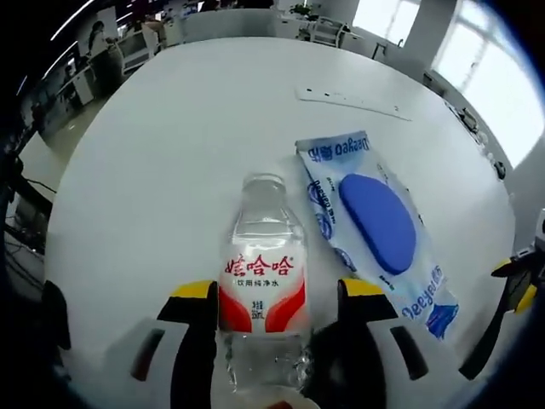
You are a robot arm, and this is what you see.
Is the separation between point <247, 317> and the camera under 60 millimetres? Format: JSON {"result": false}
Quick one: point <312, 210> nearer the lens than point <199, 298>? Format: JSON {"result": false}
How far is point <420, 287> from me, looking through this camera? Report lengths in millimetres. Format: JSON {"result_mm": 114}
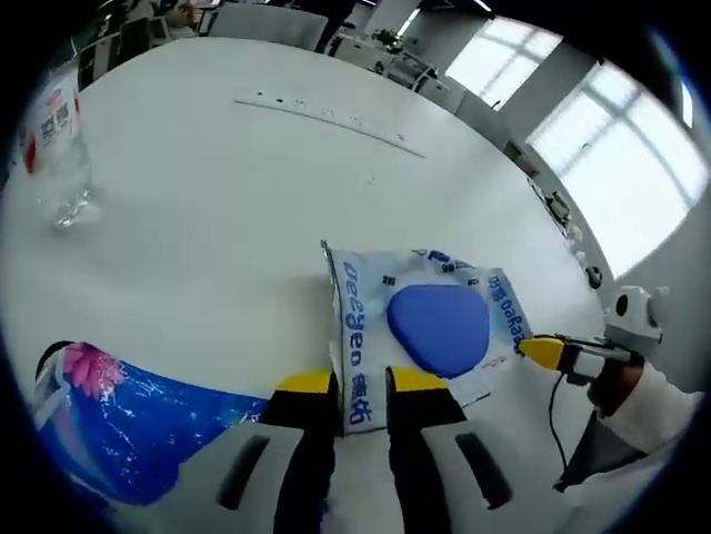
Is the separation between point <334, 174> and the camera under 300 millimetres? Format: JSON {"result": true}
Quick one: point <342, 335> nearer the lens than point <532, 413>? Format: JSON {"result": true}
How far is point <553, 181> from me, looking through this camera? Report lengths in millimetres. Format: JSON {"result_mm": 1629}
